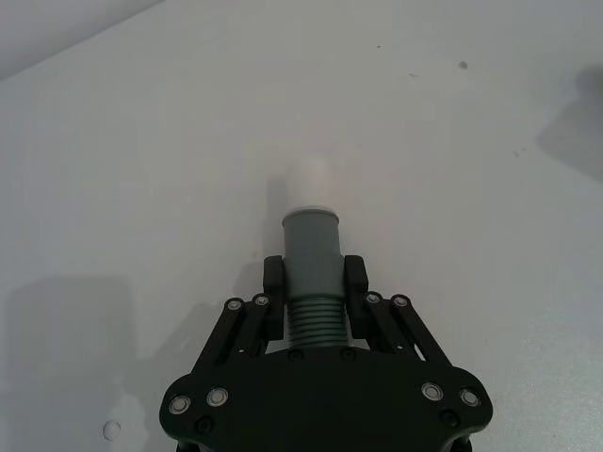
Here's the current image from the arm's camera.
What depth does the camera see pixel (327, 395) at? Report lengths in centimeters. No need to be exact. About 9 centimeters.
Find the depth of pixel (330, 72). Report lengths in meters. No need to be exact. About 0.23 meters.
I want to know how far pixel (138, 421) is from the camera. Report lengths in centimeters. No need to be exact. About 15 centimeters.
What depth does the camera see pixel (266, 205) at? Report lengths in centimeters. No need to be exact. About 19 centimeters.
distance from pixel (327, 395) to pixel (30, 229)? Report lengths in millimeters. About 188 millimeters.
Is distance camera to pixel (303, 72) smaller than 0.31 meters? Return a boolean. True
